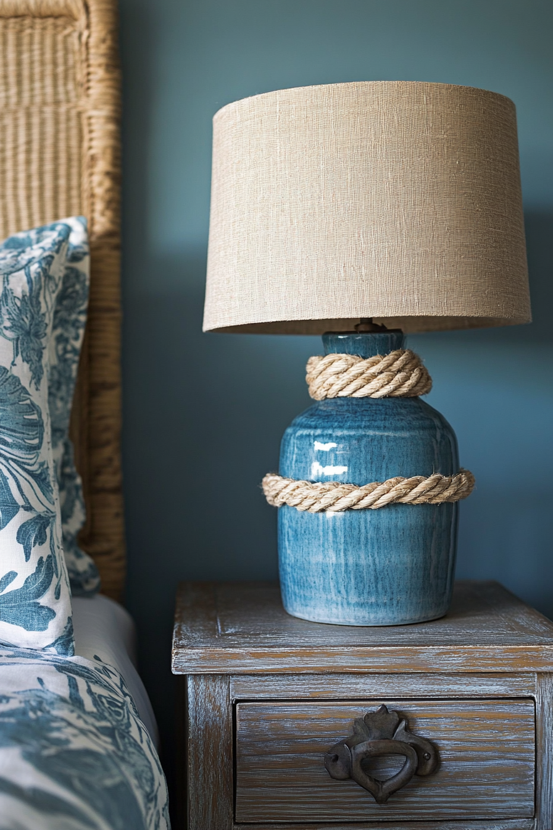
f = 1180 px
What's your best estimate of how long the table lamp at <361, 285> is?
0.55 meters
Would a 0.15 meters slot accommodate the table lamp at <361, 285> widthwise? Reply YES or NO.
NO
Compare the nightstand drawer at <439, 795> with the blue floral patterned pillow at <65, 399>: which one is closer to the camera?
the nightstand drawer
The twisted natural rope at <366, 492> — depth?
1.23 meters
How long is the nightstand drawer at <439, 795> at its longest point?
0.30 meters
